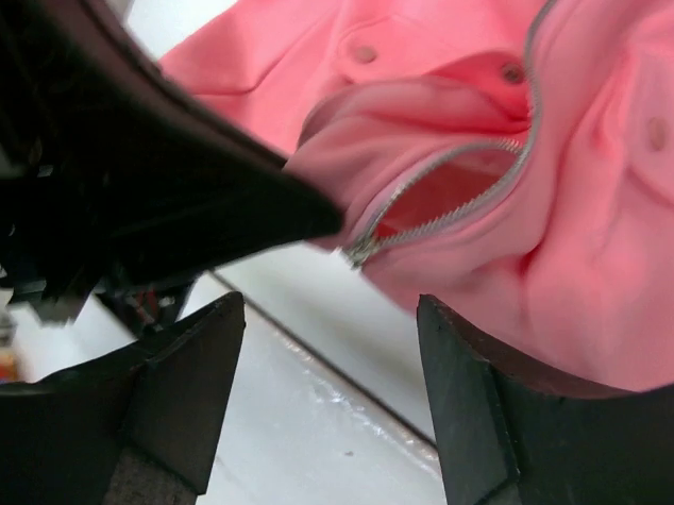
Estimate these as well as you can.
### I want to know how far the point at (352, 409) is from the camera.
13.2 in.

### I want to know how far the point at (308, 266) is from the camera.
14.8 in.

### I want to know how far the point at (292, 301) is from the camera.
15.0 in.

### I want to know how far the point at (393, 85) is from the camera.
7.3 in.

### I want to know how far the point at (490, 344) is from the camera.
3.8 in.

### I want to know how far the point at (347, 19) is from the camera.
13.7 in.

